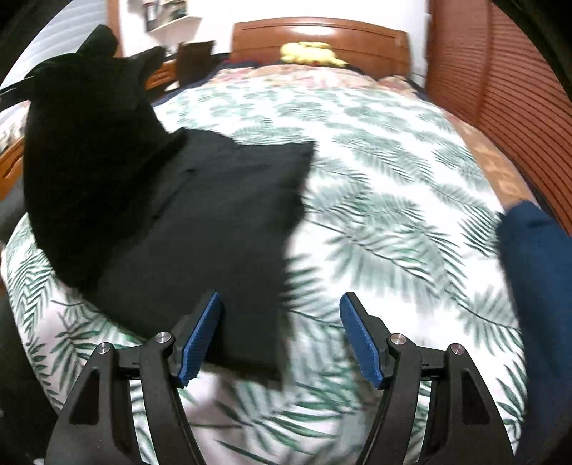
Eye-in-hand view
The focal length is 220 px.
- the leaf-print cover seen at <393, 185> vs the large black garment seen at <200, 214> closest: The large black garment
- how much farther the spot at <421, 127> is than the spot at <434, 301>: 240 millimeters
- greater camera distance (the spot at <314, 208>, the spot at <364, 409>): The spot at <314, 208>
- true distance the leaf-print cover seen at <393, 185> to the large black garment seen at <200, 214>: 251 millimeters
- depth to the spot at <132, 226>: 190 millimeters
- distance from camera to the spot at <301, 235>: 208 millimeters
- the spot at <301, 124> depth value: 433 millimeters
